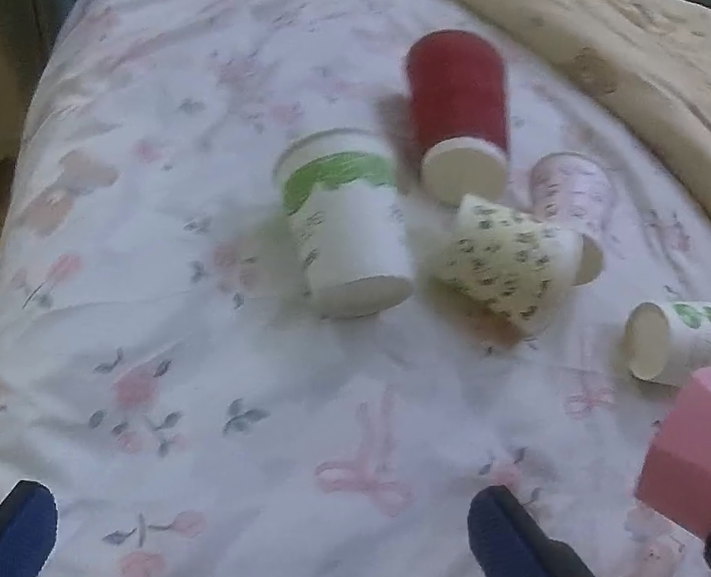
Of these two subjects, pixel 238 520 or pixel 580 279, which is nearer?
pixel 238 520

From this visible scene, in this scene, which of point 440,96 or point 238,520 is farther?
point 440,96

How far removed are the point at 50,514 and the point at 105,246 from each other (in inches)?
6.81

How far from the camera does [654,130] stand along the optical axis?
45.6 cm

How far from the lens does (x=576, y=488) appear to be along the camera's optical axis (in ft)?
0.834

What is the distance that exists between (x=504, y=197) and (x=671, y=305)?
0.489 feet

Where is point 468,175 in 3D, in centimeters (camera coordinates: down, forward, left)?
(-7.6, 31.5, -7.7)

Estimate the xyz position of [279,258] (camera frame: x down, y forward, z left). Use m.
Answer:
(-0.017, 0.275, 0.043)

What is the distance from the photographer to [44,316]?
0.199 meters

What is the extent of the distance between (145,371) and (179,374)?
1.7cm

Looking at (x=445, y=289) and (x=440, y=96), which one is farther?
(x=440, y=96)

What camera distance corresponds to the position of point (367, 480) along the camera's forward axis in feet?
0.727

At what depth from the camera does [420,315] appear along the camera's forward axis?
0.281 meters

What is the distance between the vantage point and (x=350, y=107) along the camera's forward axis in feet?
1.208

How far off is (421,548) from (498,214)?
0.589ft

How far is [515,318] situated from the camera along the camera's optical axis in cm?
27.2

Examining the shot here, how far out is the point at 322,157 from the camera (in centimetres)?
24.4

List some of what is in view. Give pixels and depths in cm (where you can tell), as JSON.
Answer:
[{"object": "beige quilt", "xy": [653, 24]}, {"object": "flowered bedsheet", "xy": [226, 411], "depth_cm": 21.8}]
